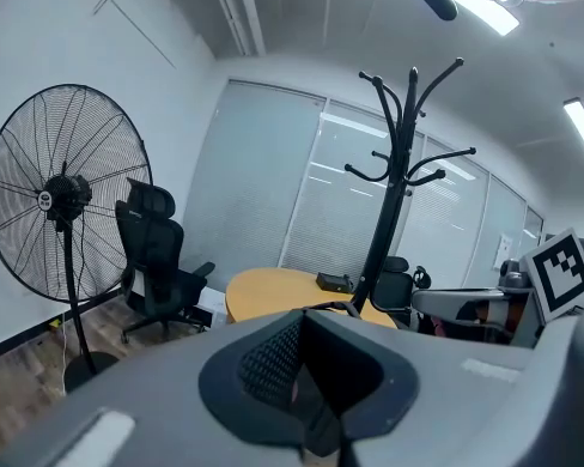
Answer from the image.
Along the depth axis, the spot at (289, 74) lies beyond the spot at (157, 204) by 0.66m.
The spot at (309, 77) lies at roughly 1.43m from the camera.
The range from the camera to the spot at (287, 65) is 1.42m.
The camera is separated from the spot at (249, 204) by 1.60m.
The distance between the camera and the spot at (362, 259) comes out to 1.61m.
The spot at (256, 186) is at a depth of 1.58m.
